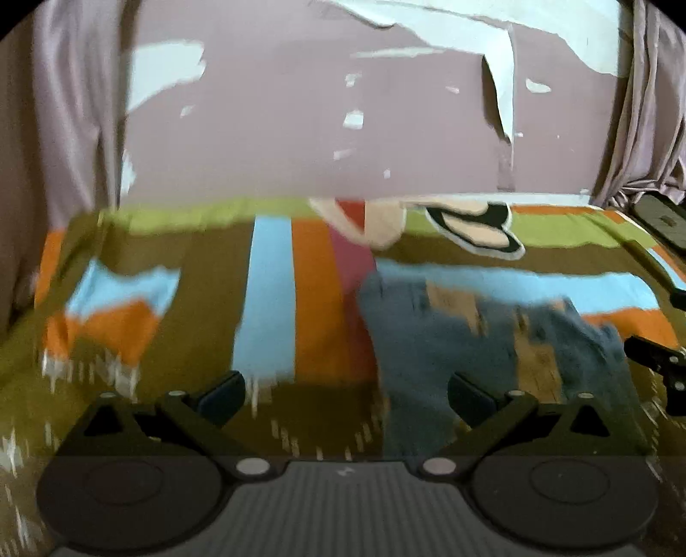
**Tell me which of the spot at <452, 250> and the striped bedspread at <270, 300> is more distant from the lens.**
The spot at <452, 250>

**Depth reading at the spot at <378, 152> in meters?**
0.427 m

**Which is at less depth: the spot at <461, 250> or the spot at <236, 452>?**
The spot at <236, 452>

